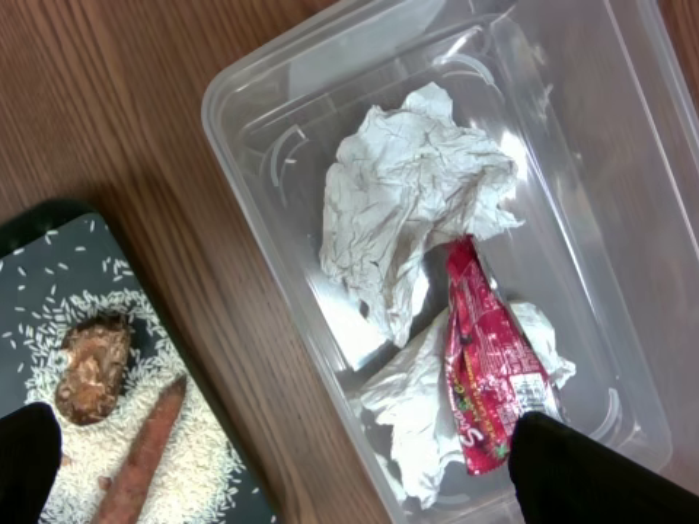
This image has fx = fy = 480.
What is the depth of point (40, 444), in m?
0.088
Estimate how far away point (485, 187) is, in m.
0.269
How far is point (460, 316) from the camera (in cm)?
26.8
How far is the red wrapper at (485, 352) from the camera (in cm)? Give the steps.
Physical size ≈ 4.8 cm
Edges: (445, 362), (527, 342)
Size in the image = √((527 - 445)² + (362 - 342)²) = 84 px
Distance = focal length × physical size / size in the image = 480 × 4.8 / 84 = 27.4 cm
